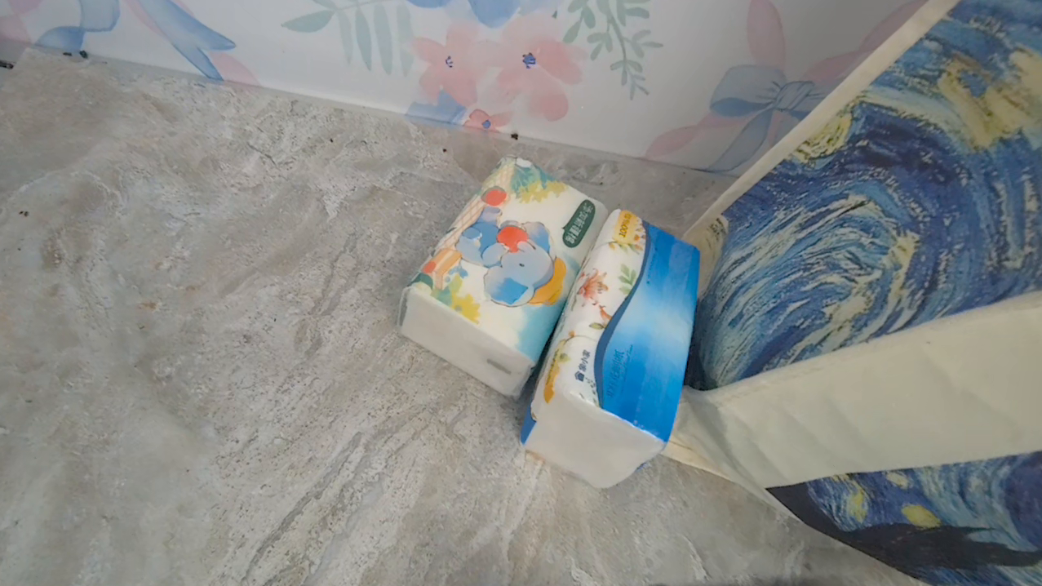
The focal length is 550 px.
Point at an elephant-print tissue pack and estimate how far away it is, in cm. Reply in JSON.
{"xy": [488, 290], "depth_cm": 33.7}
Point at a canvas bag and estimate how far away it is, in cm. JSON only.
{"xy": [1031, 437], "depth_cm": 20.0}
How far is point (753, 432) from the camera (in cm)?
30.2
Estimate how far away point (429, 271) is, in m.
0.339
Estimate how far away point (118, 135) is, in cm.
40.4
